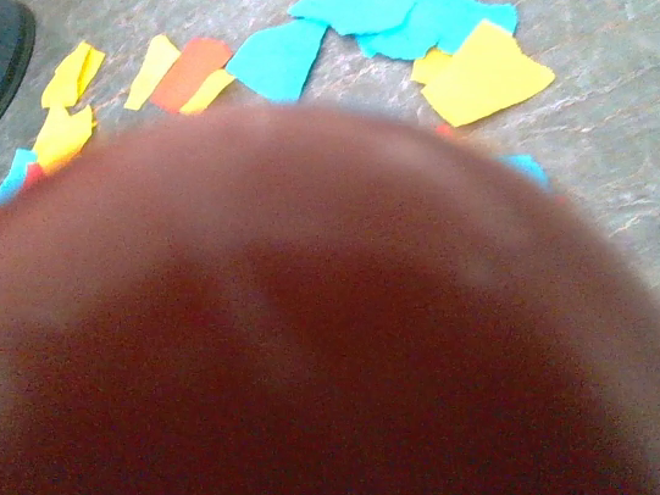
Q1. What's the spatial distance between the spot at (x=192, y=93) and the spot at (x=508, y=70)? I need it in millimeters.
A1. About 214 mm

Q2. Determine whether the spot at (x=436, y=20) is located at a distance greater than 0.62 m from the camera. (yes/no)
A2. No

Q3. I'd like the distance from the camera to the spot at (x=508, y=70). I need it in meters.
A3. About 0.237 m

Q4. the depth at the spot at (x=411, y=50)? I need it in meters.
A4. About 0.265 m

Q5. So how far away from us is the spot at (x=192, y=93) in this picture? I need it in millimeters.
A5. About 336 mm

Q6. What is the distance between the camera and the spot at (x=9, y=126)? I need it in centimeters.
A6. About 44.0 cm

